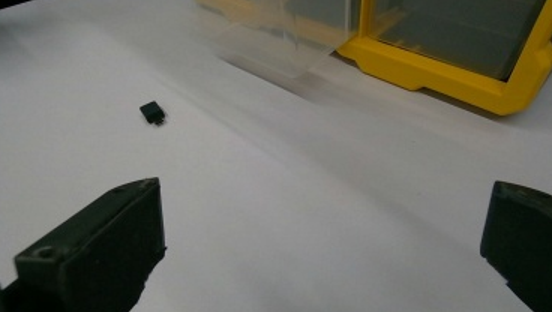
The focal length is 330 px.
Going by depth from the camera, is the spot at pixel (32,60) the nearer one relative to the spot at pixel (419,27)? Answer in JSON.

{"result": false}

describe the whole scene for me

A small black piece sits on a plain white surface, toward the left. At the top right there's a yellow-framed case or bin with a clear plastic part next to it. Two dark gripper fingers come in from the lower left and right edges.

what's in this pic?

A wrist-camera view of a white tabletop with a small black part, a yellow and clear plastic container at the back, and dark gripper fingers at the sides.

How far does the point at (272,29) lie from the point of view of this shot, in millimetres? Answer in JSON.

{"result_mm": 234}

Who's closer to the camera, the spot at pixel (93,174) or the spot at pixel (111,261)? Answer in JSON.

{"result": "spot at pixel (111,261)"}

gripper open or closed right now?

Open, fingers wide apart

hey which is further back, the spot at pixel (39,54) or the spot at pixel (434,6)
Answer in JSON.

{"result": "spot at pixel (39,54)"}

